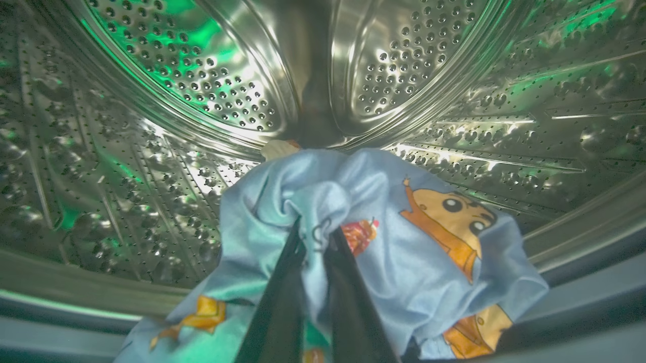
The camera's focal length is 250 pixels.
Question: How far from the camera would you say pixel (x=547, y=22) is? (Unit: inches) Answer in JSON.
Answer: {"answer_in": 9.1}

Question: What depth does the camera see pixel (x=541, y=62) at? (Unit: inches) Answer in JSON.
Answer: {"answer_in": 9.4}

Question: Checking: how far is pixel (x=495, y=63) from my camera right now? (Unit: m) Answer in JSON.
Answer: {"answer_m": 0.283}

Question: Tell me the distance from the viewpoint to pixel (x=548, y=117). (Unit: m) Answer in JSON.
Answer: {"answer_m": 0.227}

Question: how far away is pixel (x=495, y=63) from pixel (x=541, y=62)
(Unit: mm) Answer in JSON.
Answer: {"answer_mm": 51}

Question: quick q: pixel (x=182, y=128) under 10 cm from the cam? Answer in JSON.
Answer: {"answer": false}

